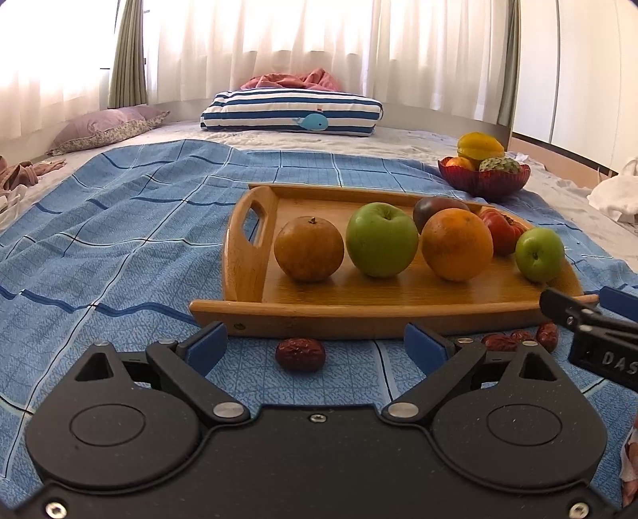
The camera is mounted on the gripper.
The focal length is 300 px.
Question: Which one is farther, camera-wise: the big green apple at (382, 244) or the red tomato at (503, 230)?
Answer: red tomato

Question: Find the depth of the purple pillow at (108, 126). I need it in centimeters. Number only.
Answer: 98

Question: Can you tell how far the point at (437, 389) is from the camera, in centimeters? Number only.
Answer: 7

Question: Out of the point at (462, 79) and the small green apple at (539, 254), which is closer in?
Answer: small green apple at (539, 254)

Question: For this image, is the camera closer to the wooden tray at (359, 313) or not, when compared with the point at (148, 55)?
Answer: Yes

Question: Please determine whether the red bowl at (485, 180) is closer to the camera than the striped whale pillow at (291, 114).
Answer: Yes

